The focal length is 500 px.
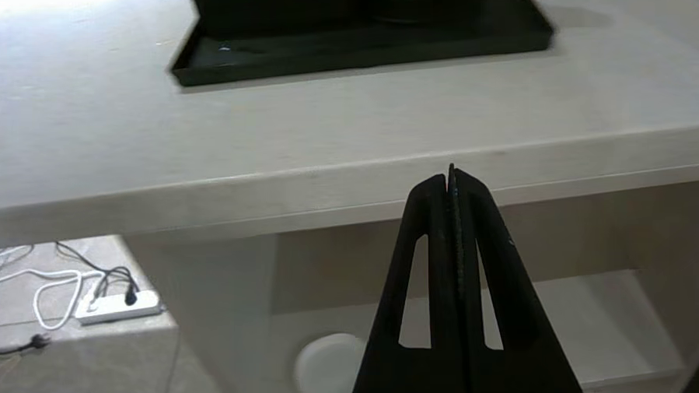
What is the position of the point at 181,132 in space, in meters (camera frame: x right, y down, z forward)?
(-0.126, -0.048, 0.403)

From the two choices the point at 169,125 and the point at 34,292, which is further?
the point at 34,292

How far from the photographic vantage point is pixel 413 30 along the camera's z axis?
476 millimetres

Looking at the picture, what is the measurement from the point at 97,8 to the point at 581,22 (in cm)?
52.6

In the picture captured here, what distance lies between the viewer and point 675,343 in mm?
622

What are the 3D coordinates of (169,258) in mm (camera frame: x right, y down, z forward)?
(-148, 53, 437)

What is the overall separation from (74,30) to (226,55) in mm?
196

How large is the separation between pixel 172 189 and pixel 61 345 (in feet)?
4.064

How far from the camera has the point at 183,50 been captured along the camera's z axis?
1.590 ft

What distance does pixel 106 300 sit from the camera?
55.77 inches

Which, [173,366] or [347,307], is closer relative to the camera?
[347,307]

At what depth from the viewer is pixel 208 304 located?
510mm

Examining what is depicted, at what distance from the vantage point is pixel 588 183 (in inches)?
13.53

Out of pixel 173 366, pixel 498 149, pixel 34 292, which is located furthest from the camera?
pixel 34 292

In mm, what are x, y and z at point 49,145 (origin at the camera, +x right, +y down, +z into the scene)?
(-229, -39, 417)

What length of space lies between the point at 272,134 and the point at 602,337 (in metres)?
0.542

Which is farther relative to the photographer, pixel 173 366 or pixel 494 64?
pixel 173 366

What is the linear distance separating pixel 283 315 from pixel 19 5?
501mm

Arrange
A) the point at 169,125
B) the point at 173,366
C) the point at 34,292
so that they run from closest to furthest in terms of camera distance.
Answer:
the point at 169,125 < the point at 173,366 < the point at 34,292

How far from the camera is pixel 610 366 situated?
62.5 centimetres

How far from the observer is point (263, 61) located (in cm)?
44.7

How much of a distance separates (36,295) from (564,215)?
1.422 metres

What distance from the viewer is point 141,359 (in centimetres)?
128.9
